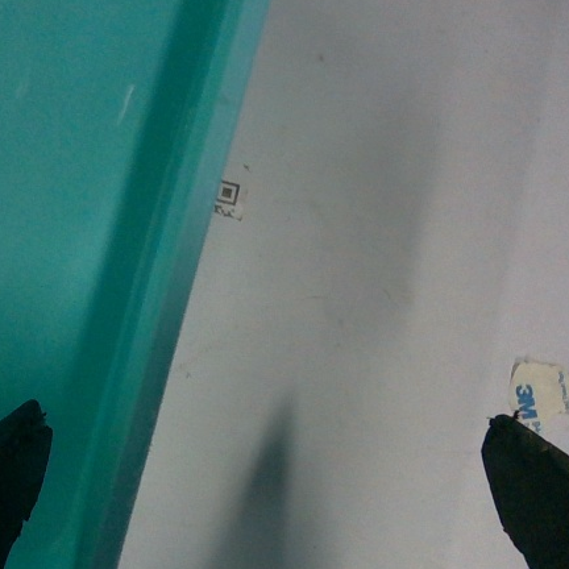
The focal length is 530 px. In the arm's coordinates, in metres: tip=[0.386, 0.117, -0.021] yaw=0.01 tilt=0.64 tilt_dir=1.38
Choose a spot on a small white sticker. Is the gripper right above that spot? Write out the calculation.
Small white sticker: pixel (544, 390)
Where the gripper would land: (217, 391)
Gap right in the picture ≈ 0.120 m
Gap up in the picture ≈ 0.000 m
Picture right, in the arm's axes = (cos(yaw), sin(yaw)) = (cos(0.01), sin(0.01)) = (1.000, 0.010)
Picture up, in the arm's axes = (-sin(yaw), cos(yaw)) = (-0.010, 1.000)
Move = gap right × picture right + gap up × picture up = 0.120 × (1.000, 0.010) + 0.000 × (-0.010, 1.000) = (0.120, 0.001) m
New position = tip + move = (0.386, 0.117) + (0.120, 0.001) = (0.506, 0.118) m
Length of the move = √(0.120² + 0.001²) = 0.120 m
Lined up (within 0.02 m)? 0.120 ≥ 0.02, so no
